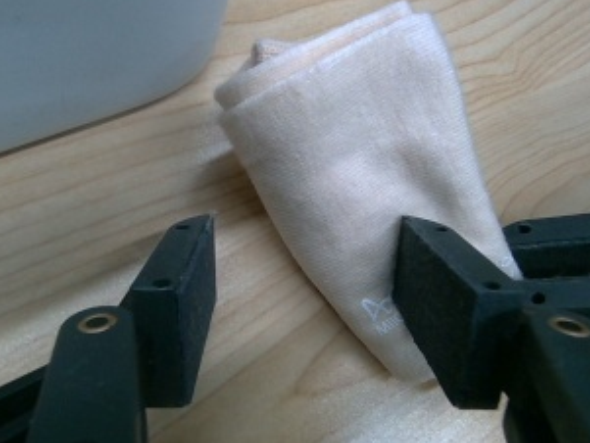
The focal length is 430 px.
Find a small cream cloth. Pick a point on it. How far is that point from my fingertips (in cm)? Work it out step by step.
Where the fingertips would meet: pixel (303, 254), depth ≈ 11.4 cm
Small cream cloth: pixel (344, 118), depth ≈ 9.5 cm
Forward = object depth - fingertip depth = 9.5 - 11.4 = -1.9 cm
Right of the fingertips ≈ 0.8 cm
Down from the fingertips ≈ -3.1 cm
Distance = √(forward² + right² + down²) = √((-1.9)² + 0.8² + (-3.1)²) = 3.7 cm
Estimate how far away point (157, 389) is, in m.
0.072
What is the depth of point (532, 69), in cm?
17.6
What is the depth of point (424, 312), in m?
0.081
